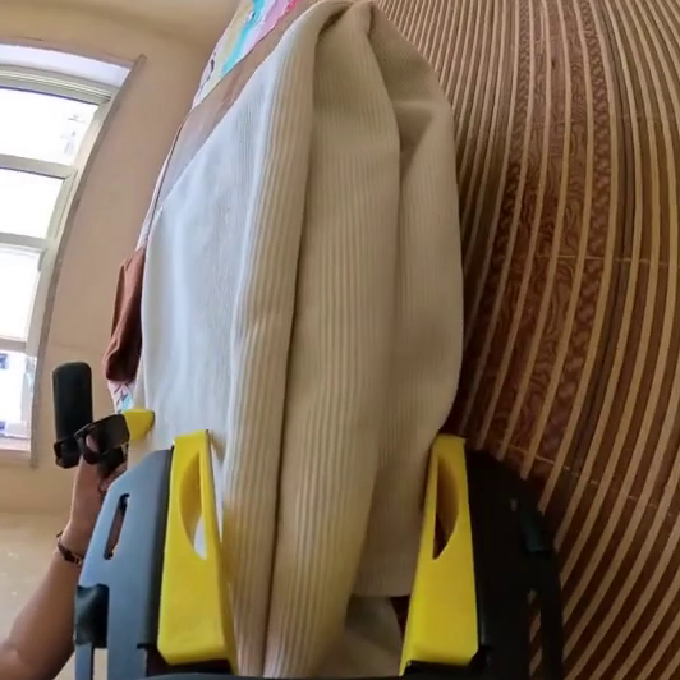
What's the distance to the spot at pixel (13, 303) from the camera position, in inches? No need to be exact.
Close to 49 inches.
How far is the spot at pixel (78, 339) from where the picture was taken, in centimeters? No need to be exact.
Looks like 130 centimeters.
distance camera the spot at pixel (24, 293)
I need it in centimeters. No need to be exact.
Somewhere near 129 centimeters.
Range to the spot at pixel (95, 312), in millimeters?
The spot at pixel (95, 312) sits about 1337 millimeters away.
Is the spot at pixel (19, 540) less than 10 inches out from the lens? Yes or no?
No
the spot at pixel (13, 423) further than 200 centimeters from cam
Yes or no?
No
